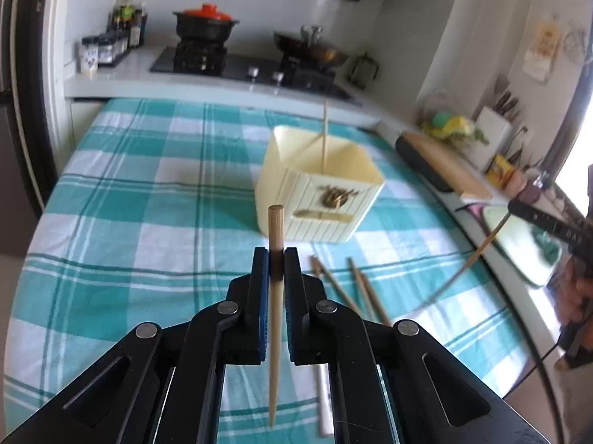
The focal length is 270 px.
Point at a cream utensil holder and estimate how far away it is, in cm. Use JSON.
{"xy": [326, 207], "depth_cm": 35.7}
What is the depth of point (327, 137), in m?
0.434
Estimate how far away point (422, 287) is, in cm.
38.1
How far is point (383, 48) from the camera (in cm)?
111.6
